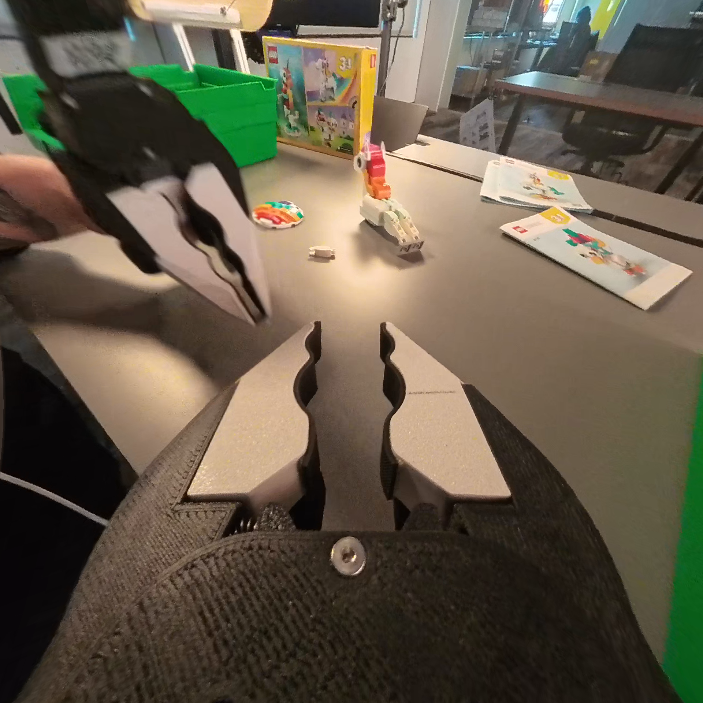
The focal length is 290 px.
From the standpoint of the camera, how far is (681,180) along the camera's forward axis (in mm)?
2976

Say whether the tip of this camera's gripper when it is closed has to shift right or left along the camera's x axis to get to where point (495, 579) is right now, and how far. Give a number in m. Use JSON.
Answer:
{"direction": "right", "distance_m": 0.023}

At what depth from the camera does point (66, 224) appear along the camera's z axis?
230 mm

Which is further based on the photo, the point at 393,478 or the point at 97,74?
the point at 97,74

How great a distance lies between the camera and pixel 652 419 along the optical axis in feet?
0.676

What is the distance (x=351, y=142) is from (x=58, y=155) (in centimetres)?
46.4

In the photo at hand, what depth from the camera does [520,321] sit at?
0.266 metres

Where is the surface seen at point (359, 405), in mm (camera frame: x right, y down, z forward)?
(5, 37, 203)

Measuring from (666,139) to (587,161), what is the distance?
9.831ft

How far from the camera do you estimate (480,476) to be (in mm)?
67

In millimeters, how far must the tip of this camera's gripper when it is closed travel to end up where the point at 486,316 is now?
170

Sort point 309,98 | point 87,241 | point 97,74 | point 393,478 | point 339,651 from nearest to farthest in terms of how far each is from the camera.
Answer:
point 339,651
point 393,478
point 97,74
point 87,241
point 309,98

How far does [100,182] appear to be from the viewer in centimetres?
16.4

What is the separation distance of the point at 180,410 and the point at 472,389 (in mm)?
183

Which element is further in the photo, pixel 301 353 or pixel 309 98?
pixel 309 98

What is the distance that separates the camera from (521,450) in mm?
73

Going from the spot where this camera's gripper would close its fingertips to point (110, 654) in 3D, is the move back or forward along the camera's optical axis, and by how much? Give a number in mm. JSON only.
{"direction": "back", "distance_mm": 113}

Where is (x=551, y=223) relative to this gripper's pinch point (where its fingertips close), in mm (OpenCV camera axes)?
(262, -153, 232)

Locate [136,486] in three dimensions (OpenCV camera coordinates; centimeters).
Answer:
(-4.8, 3.0, 6.5)

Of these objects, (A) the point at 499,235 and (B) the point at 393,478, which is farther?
(A) the point at 499,235

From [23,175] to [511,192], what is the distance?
53.9 cm

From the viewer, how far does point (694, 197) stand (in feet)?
5.204

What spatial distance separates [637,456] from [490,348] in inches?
4.37

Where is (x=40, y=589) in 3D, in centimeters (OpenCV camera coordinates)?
(-18.9, 14.4, 17.9)

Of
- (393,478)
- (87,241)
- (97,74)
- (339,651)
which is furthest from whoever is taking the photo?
(87,241)

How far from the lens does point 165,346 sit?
22.8cm

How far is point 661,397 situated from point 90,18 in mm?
402
